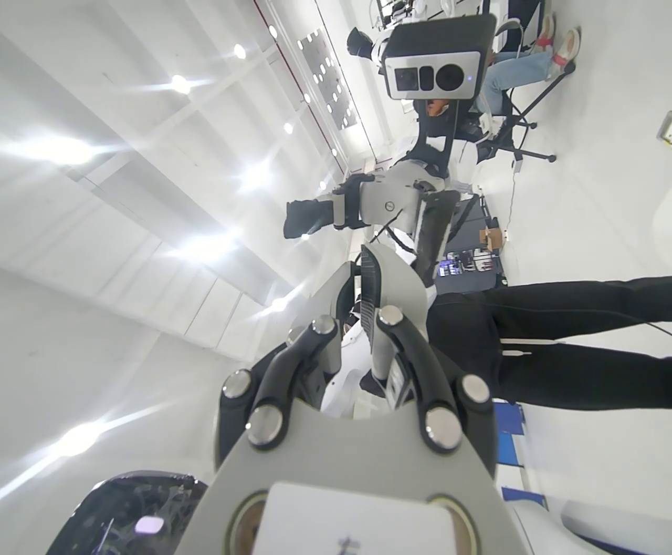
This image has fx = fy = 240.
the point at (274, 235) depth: 4.60m
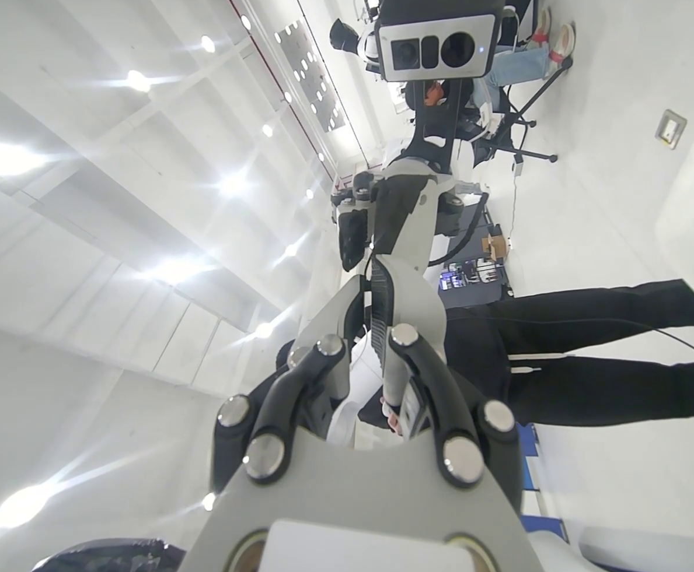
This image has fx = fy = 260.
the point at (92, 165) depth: 3.00m
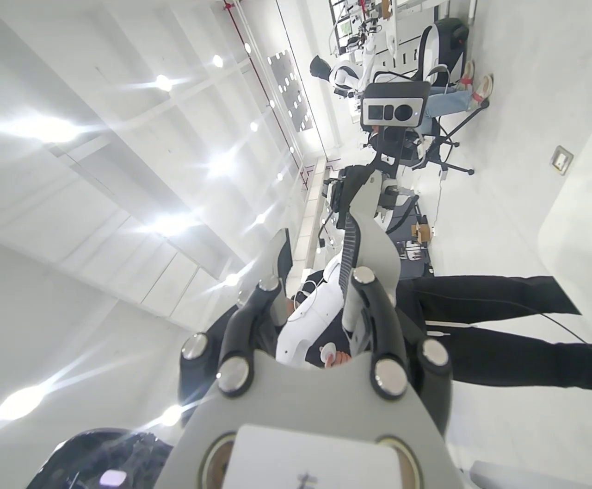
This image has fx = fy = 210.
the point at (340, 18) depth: 4.96m
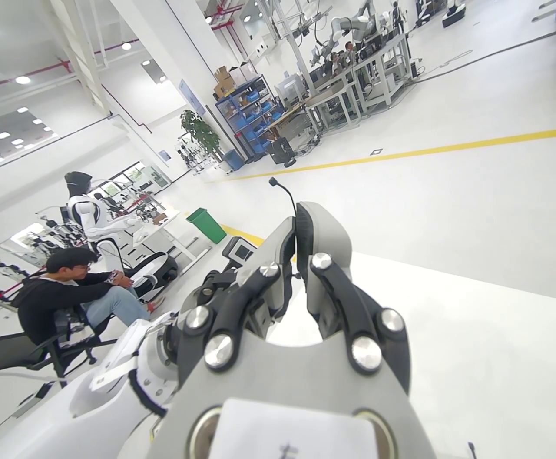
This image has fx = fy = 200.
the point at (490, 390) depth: 0.26m
